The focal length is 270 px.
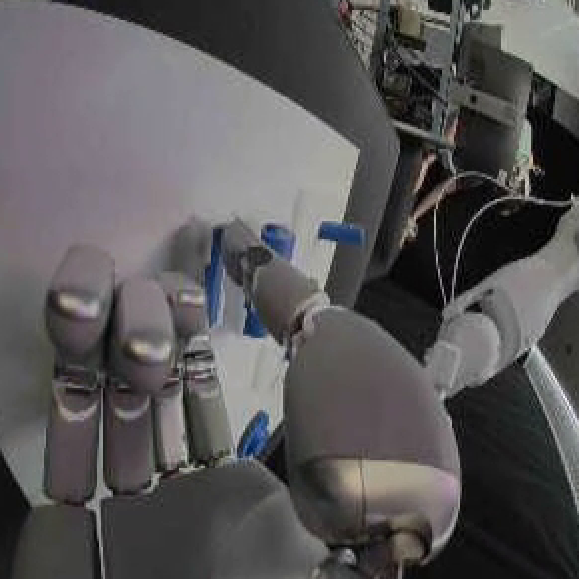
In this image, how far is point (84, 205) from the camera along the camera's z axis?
7.7 centimetres

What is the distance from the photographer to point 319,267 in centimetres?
33.0

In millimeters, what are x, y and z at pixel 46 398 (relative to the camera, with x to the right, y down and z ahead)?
(-104, 38, 80)

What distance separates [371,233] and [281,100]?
51.0cm

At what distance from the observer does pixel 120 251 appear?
0.098 metres

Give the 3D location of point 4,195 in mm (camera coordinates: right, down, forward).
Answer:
(-86, -26, 50)

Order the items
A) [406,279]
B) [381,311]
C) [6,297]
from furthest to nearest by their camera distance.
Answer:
[406,279] → [381,311] → [6,297]

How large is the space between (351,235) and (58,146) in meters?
0.241

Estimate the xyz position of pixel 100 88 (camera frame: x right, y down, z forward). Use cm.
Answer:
(-6.3, -5.9, 6.8)

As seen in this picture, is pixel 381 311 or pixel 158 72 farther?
pixel 381 311

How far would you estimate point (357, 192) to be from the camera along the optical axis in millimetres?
395

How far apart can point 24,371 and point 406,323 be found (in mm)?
2772

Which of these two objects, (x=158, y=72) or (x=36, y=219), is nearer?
(x=36, y=219)

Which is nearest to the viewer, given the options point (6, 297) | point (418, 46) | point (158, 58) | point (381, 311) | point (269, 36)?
point (6, 297)

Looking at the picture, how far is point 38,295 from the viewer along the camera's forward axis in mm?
69

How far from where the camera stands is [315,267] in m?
0.314

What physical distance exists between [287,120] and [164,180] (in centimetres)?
10.3

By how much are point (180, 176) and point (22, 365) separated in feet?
0.317

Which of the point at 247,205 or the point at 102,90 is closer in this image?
the point at 102,90

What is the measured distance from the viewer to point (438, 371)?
350 mm

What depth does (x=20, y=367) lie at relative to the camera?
0.067 meters

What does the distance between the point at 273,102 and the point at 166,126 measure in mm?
81

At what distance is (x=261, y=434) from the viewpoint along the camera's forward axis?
32.1 cm
